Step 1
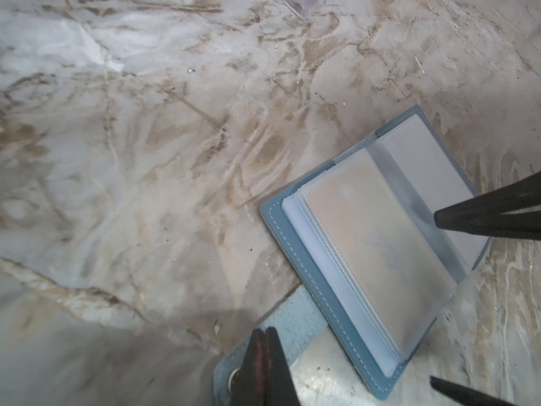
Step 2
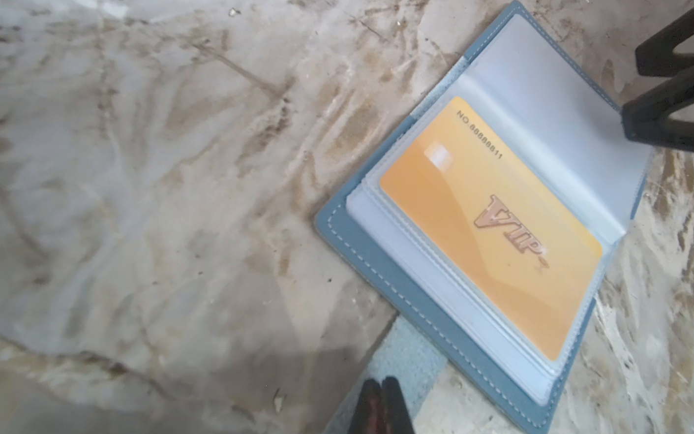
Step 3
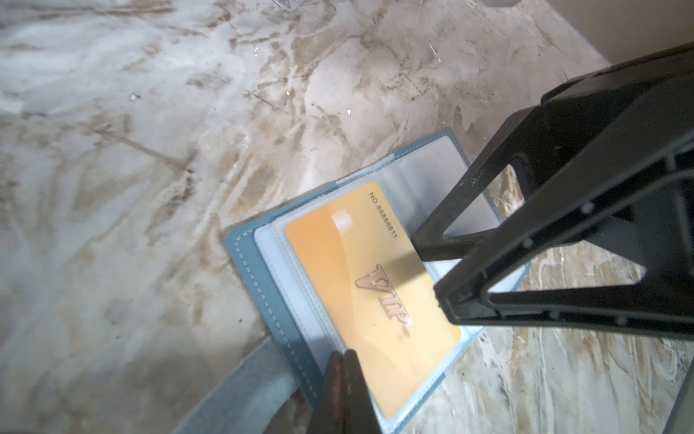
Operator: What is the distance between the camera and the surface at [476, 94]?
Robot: 20.2 cm
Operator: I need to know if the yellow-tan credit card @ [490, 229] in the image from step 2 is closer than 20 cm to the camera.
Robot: yep
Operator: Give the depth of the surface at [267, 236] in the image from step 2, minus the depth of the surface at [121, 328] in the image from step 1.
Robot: 2.5 cm
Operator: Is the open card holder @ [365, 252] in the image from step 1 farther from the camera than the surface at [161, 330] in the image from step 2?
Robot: yep
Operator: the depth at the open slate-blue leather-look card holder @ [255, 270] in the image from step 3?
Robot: 9.9 cm
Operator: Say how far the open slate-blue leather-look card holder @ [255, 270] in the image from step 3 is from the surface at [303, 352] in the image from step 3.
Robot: 3.6 cm
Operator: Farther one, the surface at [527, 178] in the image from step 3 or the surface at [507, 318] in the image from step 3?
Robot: the surface at [527, 178] in the image from step 3
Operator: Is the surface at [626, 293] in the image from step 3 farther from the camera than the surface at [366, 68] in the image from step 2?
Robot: nope
